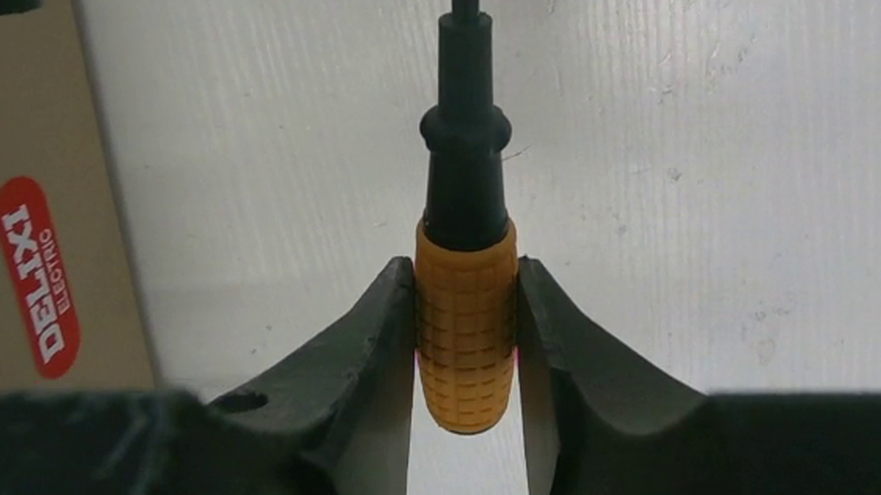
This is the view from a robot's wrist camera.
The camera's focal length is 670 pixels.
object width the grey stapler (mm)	no grey stapler in view
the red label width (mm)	20
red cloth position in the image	not in frame
